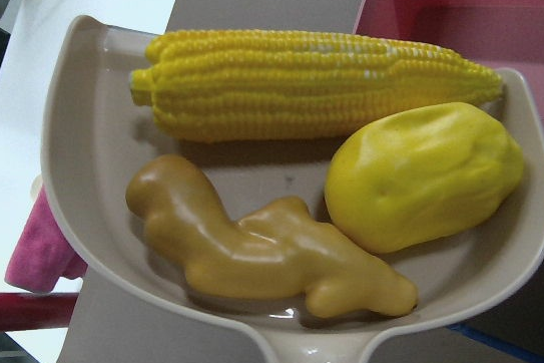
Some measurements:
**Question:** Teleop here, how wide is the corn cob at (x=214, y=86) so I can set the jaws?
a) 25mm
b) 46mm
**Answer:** b)

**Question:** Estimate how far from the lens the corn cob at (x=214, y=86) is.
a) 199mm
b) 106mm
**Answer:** a)

